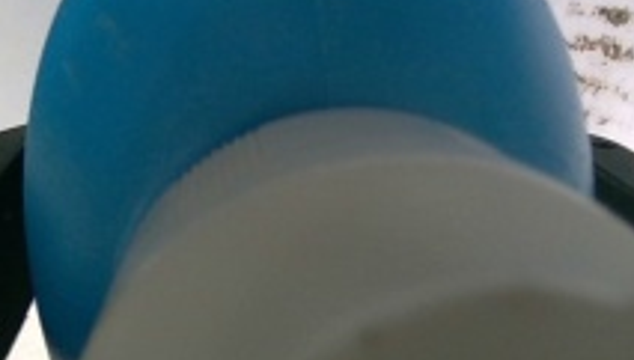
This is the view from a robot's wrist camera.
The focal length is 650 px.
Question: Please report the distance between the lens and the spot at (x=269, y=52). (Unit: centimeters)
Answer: Looks like 7.5 cm.

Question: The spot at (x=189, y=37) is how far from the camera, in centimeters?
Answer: Somewhere near 7.4 cm.

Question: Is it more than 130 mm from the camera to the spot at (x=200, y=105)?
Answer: No.

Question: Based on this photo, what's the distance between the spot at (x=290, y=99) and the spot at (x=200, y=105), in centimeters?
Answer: approx 1.0 cm

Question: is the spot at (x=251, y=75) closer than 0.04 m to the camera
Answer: No.

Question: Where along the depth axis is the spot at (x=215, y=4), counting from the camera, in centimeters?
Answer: Roughly 7.5 cm from the viewpoint.

